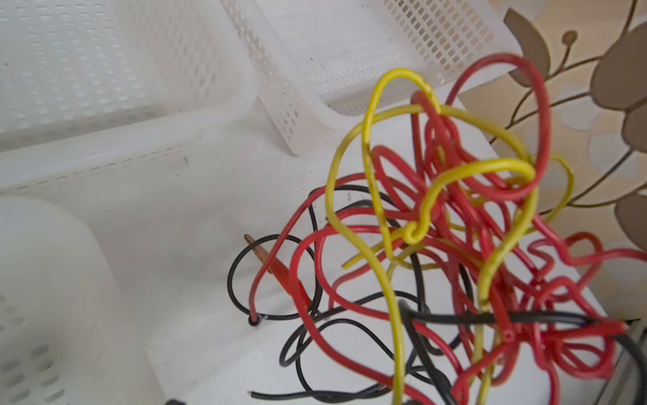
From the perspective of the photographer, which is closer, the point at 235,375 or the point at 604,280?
the point at 235,375

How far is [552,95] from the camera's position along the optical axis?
53.0 centimetres

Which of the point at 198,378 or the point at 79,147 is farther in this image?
the point at 198,378

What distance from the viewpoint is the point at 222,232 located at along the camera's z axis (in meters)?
0.293

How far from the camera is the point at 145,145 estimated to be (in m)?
0.188

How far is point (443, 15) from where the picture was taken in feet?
1.627

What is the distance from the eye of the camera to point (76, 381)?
19.9 centimetres

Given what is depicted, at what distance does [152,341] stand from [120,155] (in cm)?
13.3

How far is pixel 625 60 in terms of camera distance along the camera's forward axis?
1.526 feet

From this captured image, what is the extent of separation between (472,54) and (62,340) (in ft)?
1.762

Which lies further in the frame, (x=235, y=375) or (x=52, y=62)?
(x=52, y=62)

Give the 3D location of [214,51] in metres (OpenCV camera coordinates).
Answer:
(-0.082, -0.104, 0.252)

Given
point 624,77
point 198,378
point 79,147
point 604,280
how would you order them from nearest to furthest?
point 79,147
point 198,378
point 624,77
point 604,280

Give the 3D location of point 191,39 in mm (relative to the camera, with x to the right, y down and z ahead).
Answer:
(-107, -121, 270)

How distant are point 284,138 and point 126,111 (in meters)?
0.153

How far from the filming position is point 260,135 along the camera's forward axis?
35.6cm

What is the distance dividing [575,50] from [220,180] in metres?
0.501

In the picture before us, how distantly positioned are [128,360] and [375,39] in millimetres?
496

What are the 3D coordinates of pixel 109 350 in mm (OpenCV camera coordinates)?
(-95, 61, 138)

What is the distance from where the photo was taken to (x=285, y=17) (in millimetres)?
446

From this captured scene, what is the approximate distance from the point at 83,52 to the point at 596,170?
2.124 feet

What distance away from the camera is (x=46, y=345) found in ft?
0.656

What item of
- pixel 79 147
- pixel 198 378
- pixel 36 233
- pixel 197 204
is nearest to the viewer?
pixel 36 233
